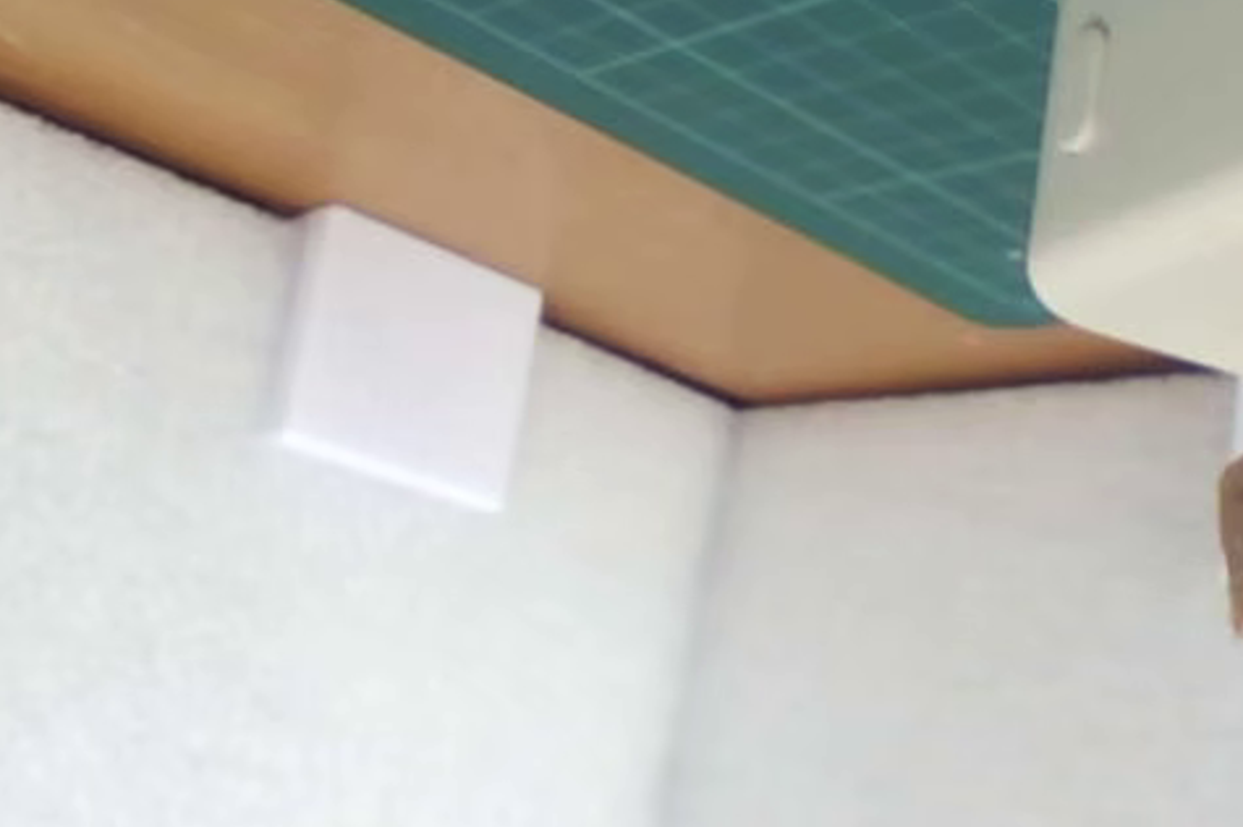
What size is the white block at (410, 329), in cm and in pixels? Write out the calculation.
True size ≈ 6.7 cm
Endpoints: (374, 475), (431, 246)
Size in pixels = √((431 - 374)² + (475 - 246)²) = 236 px
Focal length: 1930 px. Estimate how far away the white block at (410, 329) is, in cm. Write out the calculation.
Distance from the camera = focal length × true size / size in pixels = 1930 × 6.7 / 236 = 54.8 cm
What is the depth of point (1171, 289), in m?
0.295
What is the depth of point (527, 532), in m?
0.575
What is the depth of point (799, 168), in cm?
43.5
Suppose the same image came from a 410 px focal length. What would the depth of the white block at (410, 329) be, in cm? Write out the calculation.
Distance from the camera = focal length × true size / size in pixels = 410 × 6.7 / 236 = 11.6 cm
